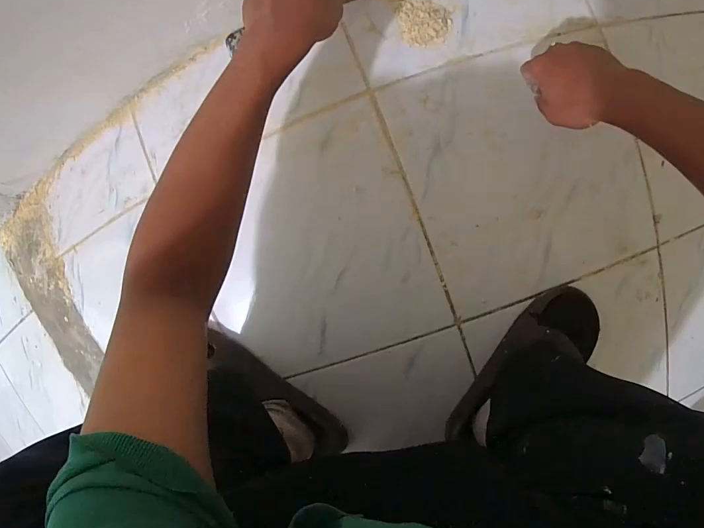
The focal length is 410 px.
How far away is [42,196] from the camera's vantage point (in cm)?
50.9

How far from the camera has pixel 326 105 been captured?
17.10 inches

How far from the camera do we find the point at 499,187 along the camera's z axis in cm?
43.8

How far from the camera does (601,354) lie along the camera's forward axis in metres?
0.473

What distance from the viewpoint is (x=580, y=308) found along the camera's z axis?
17.52 inches

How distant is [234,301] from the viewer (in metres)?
0.512

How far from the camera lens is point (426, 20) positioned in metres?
0.387

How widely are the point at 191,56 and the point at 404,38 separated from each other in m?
0.260

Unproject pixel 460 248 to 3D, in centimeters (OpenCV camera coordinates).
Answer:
(12.7, -1.8, 46.5)

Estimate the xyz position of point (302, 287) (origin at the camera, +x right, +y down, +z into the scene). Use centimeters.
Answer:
(-6.0, 2.9, 49.7)

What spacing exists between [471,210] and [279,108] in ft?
0.824

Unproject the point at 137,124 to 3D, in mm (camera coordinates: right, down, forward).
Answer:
(-287, -182, 463)

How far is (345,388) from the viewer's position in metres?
0.529

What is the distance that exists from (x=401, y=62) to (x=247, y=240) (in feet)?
0.901

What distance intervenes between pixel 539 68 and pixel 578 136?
15.5 centimetres

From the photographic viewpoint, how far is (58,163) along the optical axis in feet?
1.616
